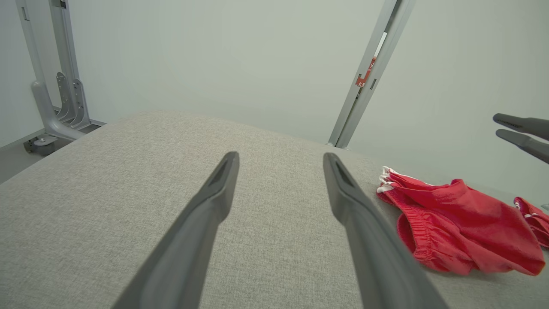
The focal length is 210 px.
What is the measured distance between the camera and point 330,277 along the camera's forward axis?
212 millimetres

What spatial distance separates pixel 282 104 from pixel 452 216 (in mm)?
584

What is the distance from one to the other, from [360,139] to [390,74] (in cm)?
24.4

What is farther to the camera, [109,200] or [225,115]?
[225,115]

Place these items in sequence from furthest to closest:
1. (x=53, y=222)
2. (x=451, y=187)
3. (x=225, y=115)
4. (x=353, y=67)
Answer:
(x=225, y=115), (x=353, y=67), (x=451, y=187), (x=53, y=222)

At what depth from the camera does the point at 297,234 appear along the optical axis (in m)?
0.245

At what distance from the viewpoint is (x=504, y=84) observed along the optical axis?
0.631 meters

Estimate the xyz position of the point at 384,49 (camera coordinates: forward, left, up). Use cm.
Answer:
(63.0, -34.1, 30.5)

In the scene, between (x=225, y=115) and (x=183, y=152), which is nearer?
(x=183, y=152)

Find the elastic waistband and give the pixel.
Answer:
(411, 234)

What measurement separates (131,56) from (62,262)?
763 mm

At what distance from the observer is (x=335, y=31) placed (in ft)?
2.032

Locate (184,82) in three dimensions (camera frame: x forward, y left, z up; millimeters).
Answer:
(749, 322, 238)

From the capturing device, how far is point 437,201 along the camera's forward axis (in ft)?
0.834

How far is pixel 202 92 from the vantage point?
0.760 m

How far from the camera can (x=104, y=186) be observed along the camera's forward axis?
24.7 centimetres

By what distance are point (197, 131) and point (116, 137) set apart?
0.426 feet

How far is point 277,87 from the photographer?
0.720 metres
